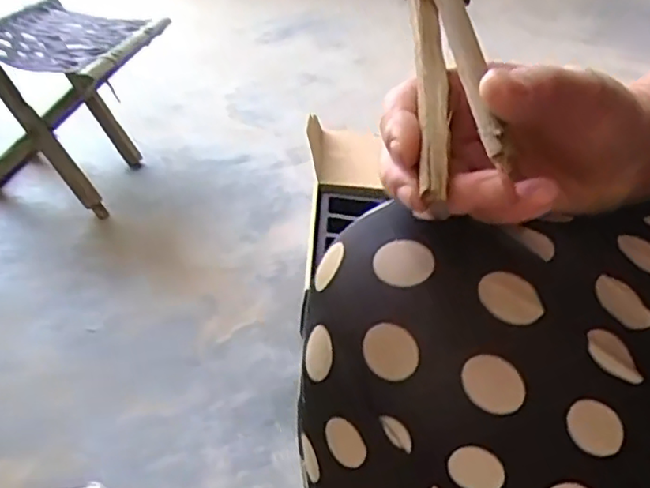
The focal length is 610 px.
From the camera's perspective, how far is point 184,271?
0.932 metres

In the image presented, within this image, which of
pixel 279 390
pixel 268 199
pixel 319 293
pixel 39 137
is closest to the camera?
pixel 319 293

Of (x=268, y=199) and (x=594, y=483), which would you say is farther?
(x=268, y=199)

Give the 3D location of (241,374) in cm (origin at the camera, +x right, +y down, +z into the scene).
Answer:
(-10.7, 16.7, 78.2)

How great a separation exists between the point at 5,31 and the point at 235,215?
1.565 ft

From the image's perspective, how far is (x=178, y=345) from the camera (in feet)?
2.644

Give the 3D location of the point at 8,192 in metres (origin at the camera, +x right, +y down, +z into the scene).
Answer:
(-0.563, -0.092, 1.068)

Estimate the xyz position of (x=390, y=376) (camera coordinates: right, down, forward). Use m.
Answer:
(0.026, 0.054, 0.250)

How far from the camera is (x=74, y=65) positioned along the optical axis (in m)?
0.972

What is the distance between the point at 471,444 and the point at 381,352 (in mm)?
49

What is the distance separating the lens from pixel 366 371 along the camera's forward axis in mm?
256

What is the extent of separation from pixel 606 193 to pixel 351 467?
167mm

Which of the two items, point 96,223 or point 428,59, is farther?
point 96,223

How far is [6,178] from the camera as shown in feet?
3.532

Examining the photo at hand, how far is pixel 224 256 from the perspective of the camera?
0.967 meters

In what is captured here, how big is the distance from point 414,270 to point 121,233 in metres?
0.811

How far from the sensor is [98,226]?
98.8 centimetres

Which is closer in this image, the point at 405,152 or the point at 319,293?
the point at 405,152

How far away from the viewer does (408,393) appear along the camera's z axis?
9.78 inches

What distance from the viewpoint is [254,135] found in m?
1.350

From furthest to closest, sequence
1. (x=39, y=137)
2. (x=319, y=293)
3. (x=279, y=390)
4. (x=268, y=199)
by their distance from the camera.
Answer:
(x=268, y=199), (x=39, y=137), (x=279, y=390), (x=319, y=293)

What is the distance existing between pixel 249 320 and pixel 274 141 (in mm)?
590

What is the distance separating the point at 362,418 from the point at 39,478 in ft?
1.716
